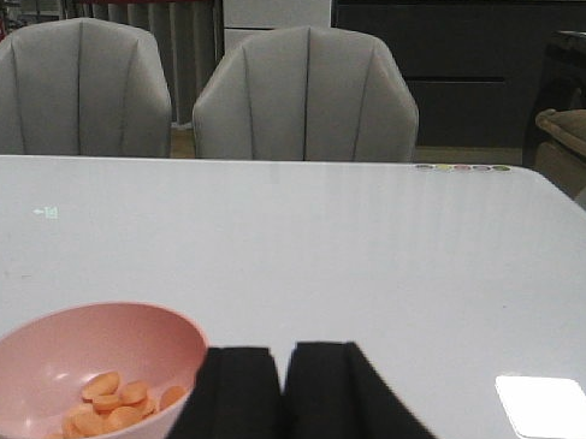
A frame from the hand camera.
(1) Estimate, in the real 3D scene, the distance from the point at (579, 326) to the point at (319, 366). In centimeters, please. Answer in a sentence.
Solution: distance from the point at (579, 326) to the point at (319, 366) is roughly 45.6 cm
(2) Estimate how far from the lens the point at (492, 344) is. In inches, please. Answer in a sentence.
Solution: Looking through the camera, the point at (492, 344) is about 18.4 in away.
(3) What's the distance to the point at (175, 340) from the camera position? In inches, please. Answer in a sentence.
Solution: Looking through the camera, the point at (175, 340) is about 15.6 in away.
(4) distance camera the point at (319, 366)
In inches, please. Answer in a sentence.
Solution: The point at (319, 366) is at a depth of 4.3 in.
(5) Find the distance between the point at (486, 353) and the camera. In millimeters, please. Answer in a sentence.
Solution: In this image, the depth of the point at (486, 353) is roughly 457 mm.
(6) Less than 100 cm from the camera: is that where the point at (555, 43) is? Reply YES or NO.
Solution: NO
